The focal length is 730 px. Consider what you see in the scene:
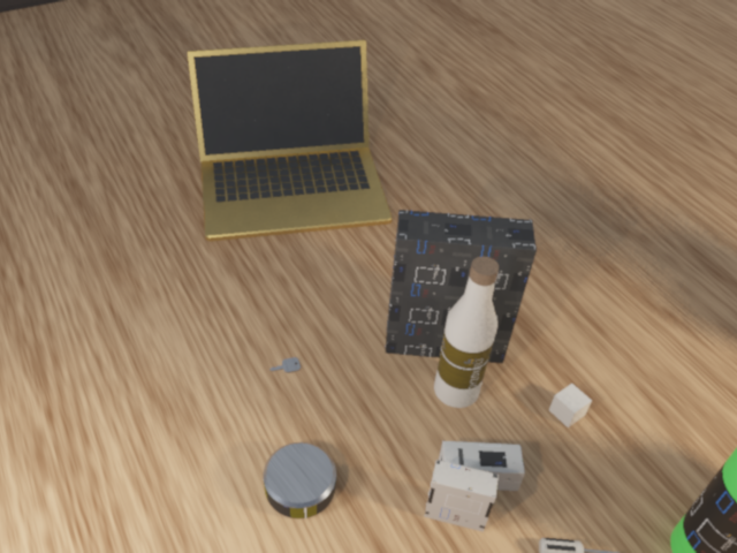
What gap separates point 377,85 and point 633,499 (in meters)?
0.960

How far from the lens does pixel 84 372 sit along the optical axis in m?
0.964

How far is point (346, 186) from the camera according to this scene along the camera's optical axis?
1.253 metres

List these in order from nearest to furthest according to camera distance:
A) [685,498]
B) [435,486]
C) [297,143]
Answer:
[435,486] → [685,498] → [297,143]

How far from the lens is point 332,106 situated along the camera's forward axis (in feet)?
4.254

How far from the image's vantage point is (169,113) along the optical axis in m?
1.407

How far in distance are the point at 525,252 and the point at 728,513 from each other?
337mm

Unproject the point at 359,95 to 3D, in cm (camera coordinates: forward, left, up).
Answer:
(129.9, 1.6, 32.4)

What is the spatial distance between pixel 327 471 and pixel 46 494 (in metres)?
0.333

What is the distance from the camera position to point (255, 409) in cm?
93.9

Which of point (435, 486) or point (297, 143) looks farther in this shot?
point (297, 143)

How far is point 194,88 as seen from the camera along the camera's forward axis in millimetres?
1238

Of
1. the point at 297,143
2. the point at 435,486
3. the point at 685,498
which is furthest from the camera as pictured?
the point at 297,143

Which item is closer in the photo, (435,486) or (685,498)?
(435,486)

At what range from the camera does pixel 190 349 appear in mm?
1002

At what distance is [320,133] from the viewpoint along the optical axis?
4.297 feet

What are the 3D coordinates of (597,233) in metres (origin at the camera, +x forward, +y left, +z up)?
(1.218, -0.375, 0.071)

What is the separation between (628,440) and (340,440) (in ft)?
1.197

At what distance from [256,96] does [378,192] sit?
0.274m

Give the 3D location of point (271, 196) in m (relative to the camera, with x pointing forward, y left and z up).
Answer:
(1.225, 0.165, 0.136)

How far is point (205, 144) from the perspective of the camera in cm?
127.5

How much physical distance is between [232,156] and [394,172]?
0.292 meters
